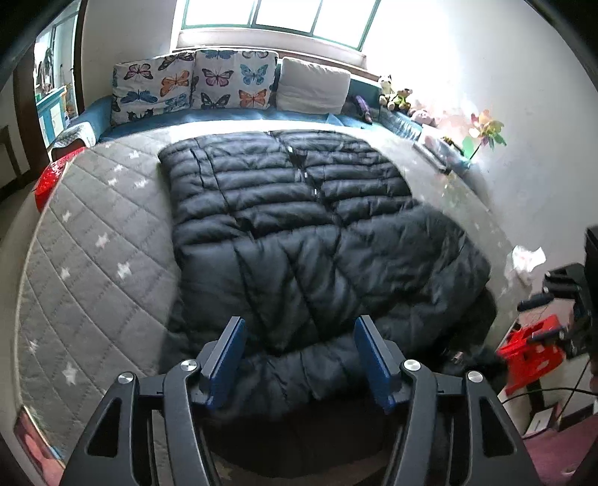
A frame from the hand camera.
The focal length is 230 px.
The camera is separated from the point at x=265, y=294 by 19.6 cm.
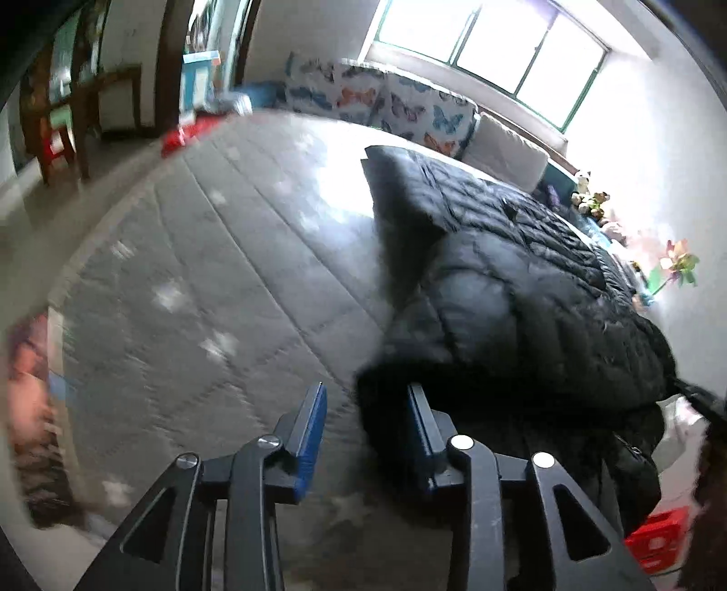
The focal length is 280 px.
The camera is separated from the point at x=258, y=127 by 39.3 cm.
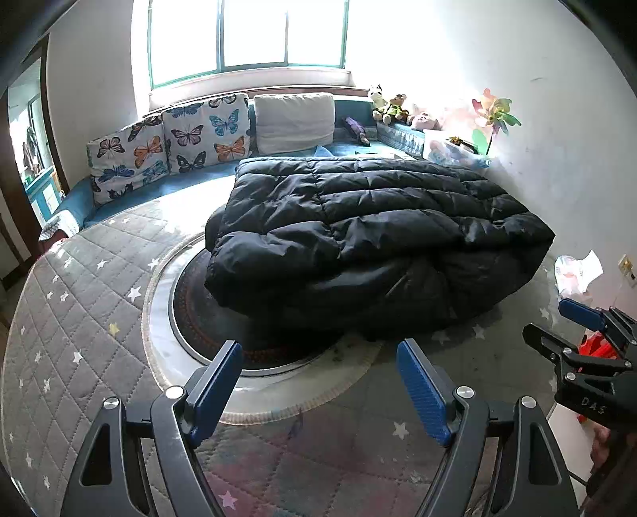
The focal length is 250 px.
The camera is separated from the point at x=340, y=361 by 24.7 cm.
